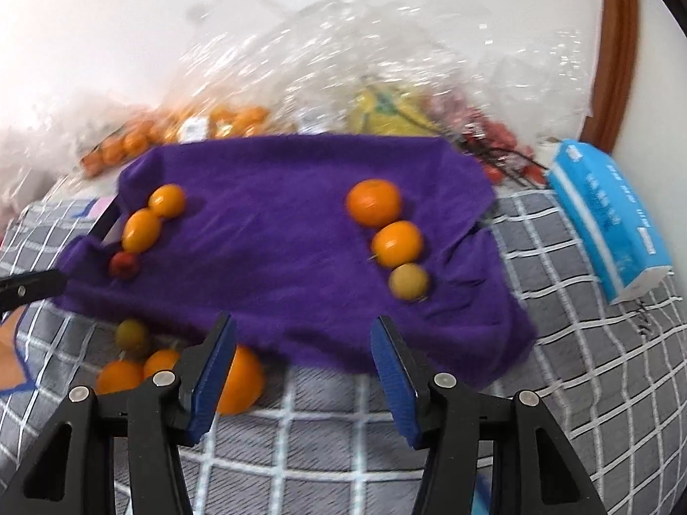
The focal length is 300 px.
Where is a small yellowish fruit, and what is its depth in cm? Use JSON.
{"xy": [409, 280], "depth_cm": 17.8}
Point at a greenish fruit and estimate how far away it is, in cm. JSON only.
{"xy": [132, 335], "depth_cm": 17.0}
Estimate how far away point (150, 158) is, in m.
0.306
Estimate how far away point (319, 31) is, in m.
0.294
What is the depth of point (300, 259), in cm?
22.2
